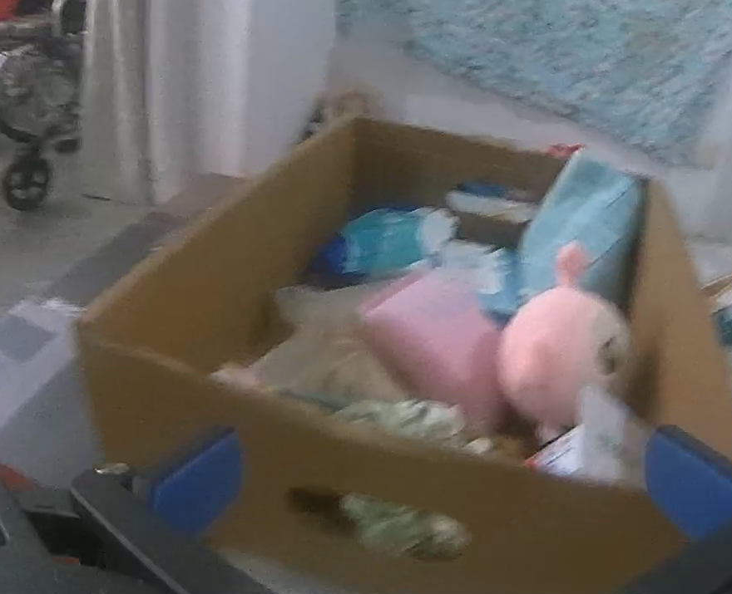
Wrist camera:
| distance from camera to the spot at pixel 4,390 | 43 centimeters |
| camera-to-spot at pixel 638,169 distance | 179 centimeters |
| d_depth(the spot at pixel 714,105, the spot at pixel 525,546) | 140 centimeters |
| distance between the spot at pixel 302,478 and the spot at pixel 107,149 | 160 centimeters |
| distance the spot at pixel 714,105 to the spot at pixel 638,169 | 32 centimeters |
